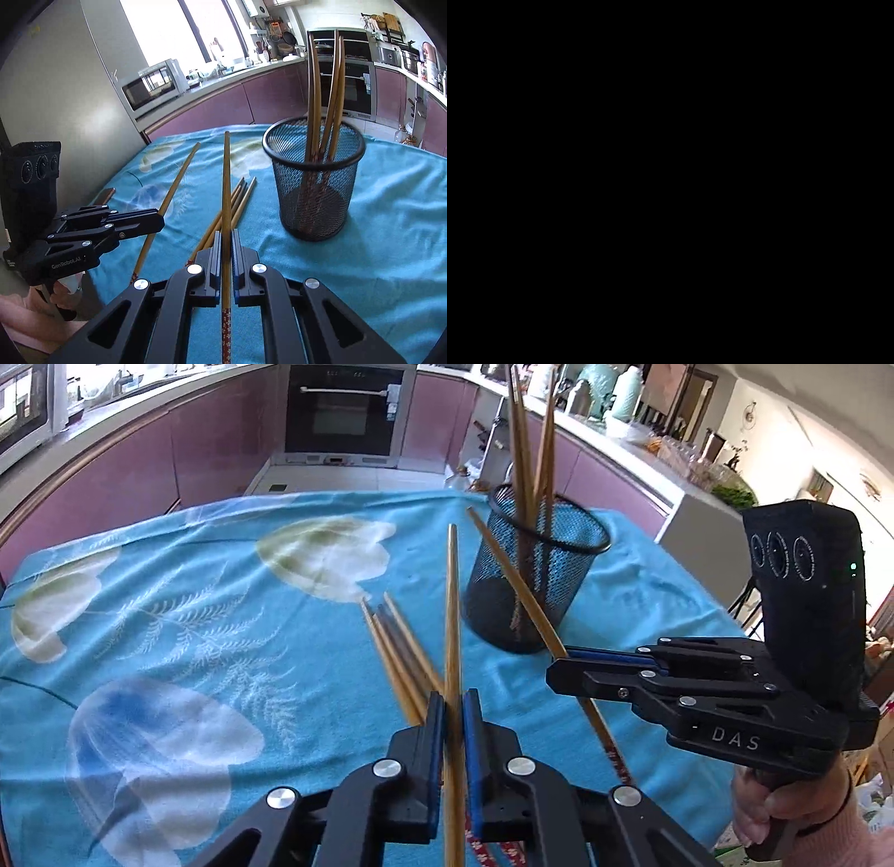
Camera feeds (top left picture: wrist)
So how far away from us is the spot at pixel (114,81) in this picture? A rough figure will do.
It's 74 centimeters away.
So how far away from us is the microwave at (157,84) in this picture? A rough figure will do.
It's 76 centimeters away.
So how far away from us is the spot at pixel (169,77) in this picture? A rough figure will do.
It's 78 centimeters away.
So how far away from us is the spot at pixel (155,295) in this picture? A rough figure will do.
It's 7 centimeters away.
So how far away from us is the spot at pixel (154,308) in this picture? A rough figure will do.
It's 6 centimeters away.
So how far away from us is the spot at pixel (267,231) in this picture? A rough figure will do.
It's 18 centimeters away.
